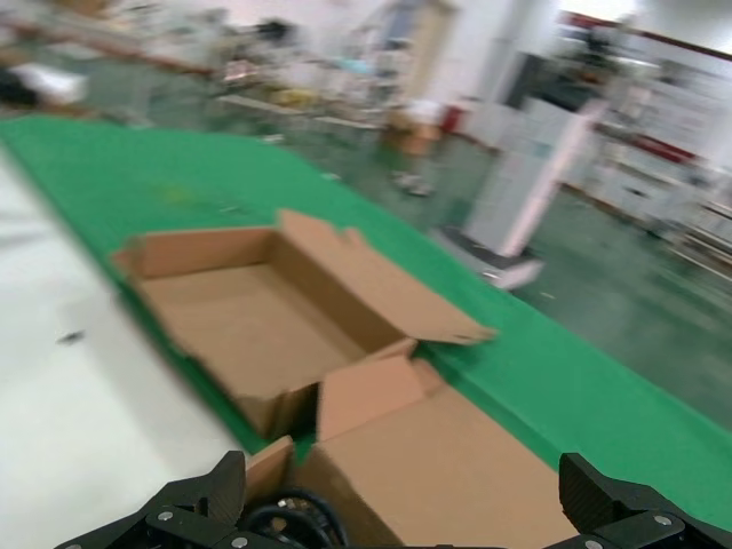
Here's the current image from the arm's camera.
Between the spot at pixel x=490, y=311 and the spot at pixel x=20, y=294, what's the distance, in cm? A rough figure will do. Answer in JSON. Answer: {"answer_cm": 60}
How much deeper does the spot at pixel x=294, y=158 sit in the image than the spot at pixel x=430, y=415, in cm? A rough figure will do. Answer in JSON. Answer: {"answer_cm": 60}
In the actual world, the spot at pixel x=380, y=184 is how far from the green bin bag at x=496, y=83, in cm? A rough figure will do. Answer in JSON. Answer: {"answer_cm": null}
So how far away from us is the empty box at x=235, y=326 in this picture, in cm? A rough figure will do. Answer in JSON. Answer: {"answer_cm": 47}
